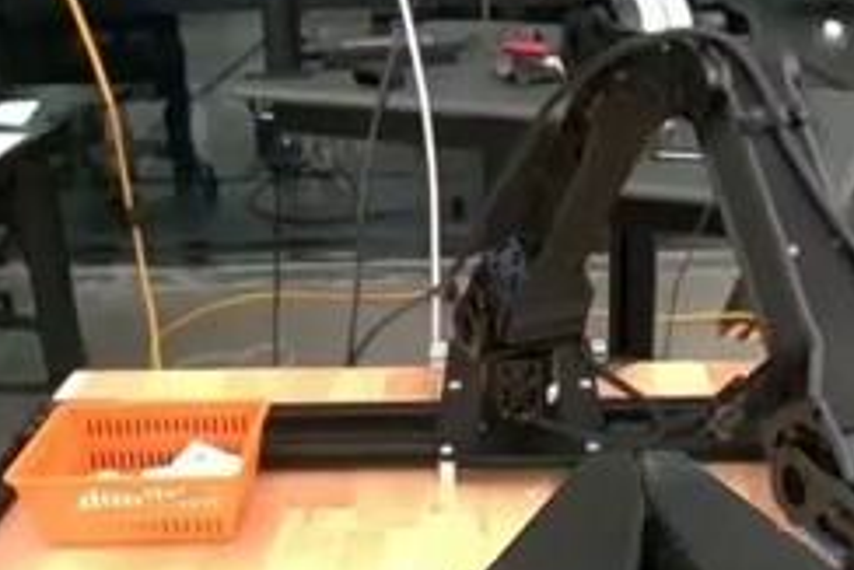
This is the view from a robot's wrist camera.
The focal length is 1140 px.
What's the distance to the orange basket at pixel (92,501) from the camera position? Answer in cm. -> 73.3 cm or so.
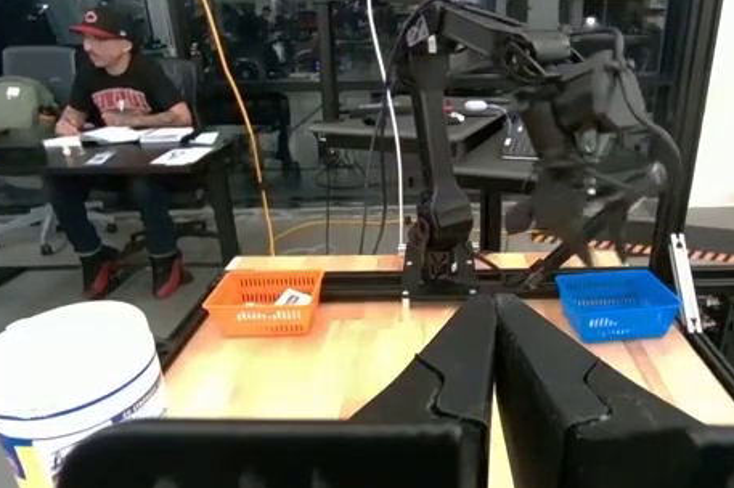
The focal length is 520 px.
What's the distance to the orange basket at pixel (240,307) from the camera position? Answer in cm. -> 73.2 cm or so.
